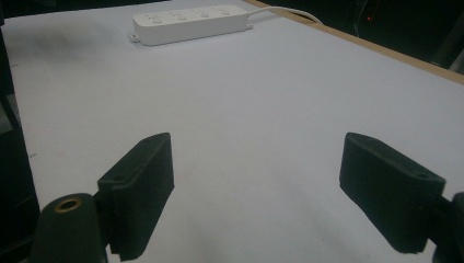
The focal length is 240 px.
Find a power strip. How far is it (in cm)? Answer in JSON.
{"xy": [170, 26], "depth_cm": 38.2}
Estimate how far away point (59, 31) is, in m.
0.411
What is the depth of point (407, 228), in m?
0.071
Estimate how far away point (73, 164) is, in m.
0.200
